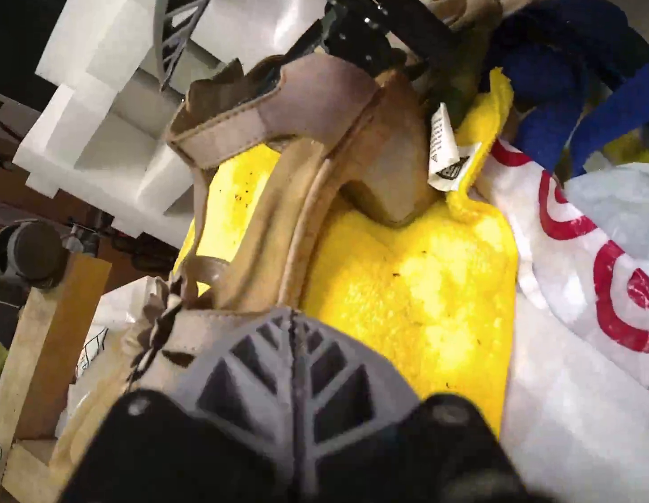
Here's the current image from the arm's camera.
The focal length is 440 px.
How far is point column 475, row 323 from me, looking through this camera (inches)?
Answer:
6.7 in
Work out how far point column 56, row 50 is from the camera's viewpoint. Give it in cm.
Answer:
99.1 cm
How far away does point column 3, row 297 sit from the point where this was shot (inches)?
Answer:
70.6 in
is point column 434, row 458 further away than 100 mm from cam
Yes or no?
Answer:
No
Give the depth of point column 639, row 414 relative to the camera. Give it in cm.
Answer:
11.8 cm
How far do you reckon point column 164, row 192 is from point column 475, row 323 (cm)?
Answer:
107.0 cm
